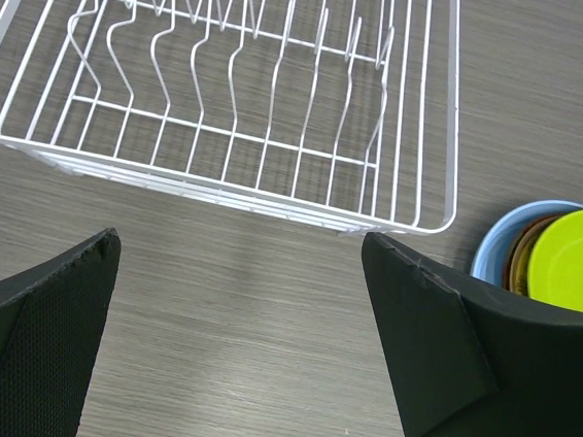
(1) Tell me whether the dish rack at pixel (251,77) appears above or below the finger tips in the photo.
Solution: The dish rack at pixel (251,77) appears above the finger tips in the photo.
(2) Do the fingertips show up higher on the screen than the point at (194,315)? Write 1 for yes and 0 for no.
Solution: 1.
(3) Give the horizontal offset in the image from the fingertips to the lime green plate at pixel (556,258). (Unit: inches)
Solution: Looks like 10.6 inches to the right.
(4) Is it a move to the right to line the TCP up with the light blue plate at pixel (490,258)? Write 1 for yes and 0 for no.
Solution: 1
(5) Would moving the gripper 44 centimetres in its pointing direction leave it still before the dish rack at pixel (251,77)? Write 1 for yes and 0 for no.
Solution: 0
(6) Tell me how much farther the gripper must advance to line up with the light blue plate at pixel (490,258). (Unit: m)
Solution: About 0.096 metres.
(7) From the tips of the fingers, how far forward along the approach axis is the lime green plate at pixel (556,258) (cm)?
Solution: Approximately 9.6 centimetres.
